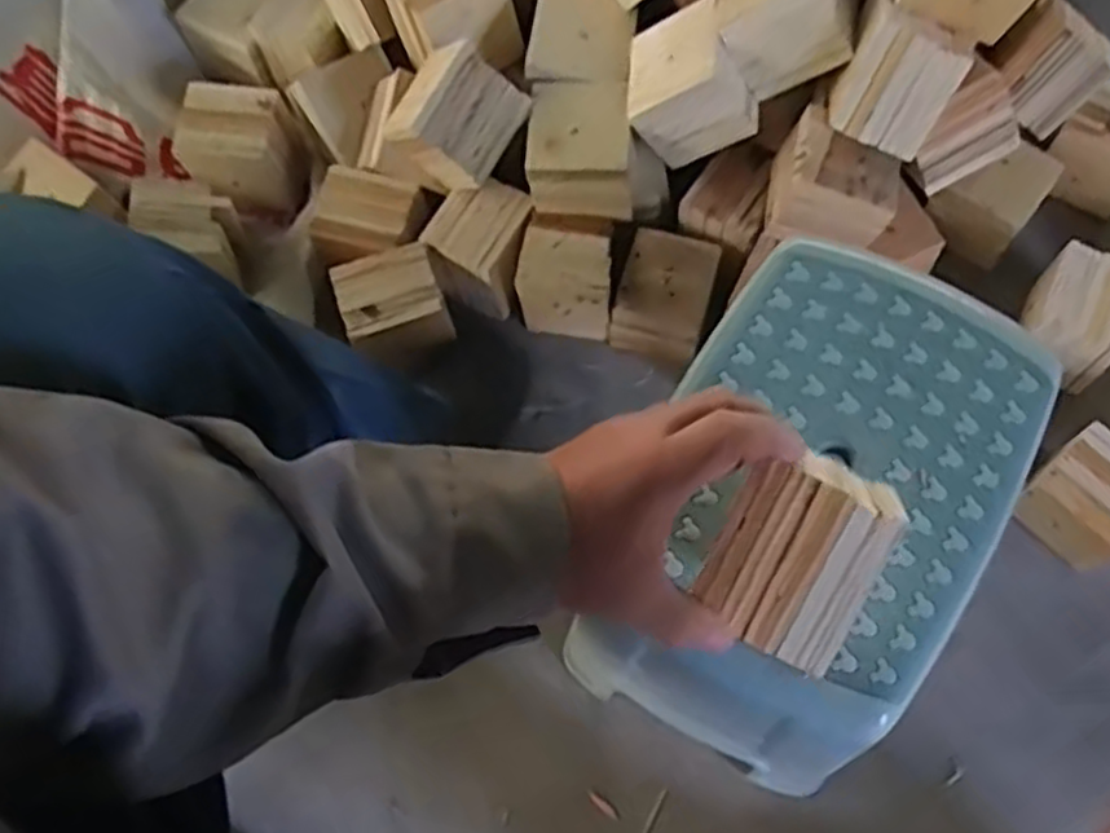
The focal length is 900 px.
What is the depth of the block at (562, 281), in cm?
88.0
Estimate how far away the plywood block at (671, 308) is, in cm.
87.7
